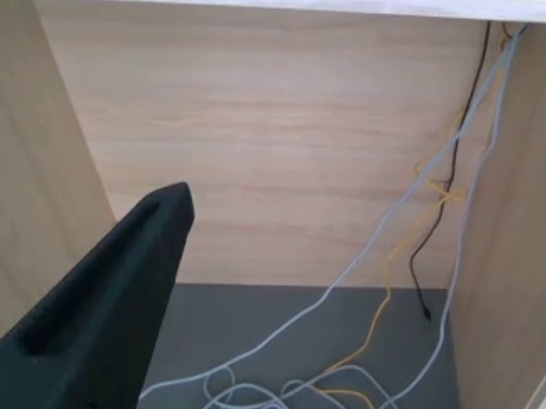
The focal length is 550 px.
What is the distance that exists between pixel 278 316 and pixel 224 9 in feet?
2.207

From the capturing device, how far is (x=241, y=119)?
102.2cm

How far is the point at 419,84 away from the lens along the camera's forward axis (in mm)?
922

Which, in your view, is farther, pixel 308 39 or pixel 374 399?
pixel 374 399

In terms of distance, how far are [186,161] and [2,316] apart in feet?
1.318

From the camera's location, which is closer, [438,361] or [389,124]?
[389,124]

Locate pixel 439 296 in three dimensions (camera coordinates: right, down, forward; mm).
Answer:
(386, 214, 1252)

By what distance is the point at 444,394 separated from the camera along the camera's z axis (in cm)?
110.2

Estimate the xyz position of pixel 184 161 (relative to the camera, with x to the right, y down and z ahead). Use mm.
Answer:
(-162, -80, 1109)

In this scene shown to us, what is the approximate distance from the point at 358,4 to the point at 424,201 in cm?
80.1

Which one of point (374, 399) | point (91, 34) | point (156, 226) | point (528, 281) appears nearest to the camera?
point (156, 226)

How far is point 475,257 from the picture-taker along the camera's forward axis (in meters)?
1.014

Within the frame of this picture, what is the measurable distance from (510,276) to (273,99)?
493mm

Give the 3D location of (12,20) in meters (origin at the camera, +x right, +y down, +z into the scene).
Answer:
(-0.363, -0.260, 0.880)

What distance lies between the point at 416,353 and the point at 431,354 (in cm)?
3.3

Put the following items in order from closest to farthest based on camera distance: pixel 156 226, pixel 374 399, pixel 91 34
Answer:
pixel 156 226 → pixel 91 34 → pixel 374 399

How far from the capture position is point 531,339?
71.8 centimetres

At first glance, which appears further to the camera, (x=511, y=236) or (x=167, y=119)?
(x=167, y=119)

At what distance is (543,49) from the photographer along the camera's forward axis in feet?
2.336

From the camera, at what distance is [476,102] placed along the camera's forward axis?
909 mm

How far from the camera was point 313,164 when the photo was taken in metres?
1.071

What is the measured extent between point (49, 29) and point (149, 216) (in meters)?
0.933

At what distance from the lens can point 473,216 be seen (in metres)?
1.036
